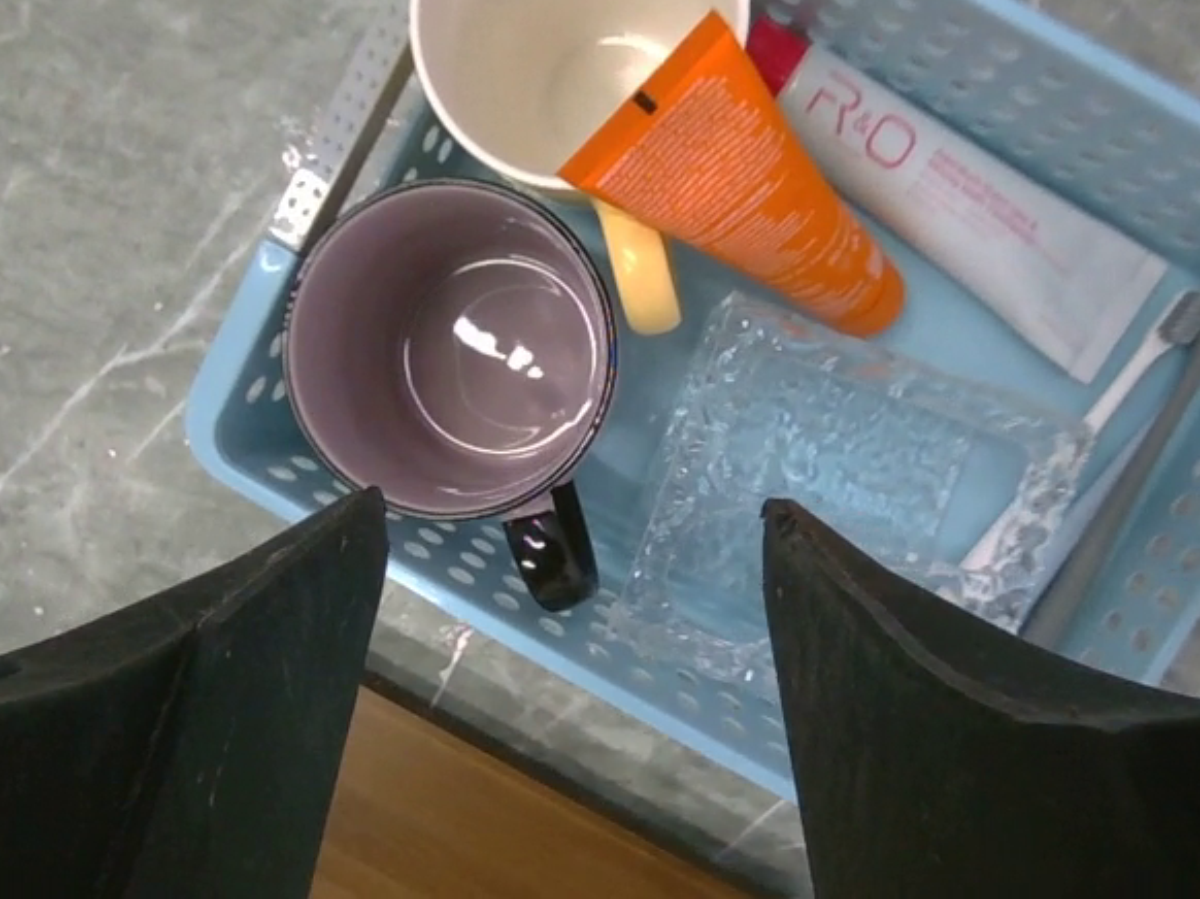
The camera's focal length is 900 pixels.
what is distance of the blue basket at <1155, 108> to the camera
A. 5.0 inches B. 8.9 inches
B
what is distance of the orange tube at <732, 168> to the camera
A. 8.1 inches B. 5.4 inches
A
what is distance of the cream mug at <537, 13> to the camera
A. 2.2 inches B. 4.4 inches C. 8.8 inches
C
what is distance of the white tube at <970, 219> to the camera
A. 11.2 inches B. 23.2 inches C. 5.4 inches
A
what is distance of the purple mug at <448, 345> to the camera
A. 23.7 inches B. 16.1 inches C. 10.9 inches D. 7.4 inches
C
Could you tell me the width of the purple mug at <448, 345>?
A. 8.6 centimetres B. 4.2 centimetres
A
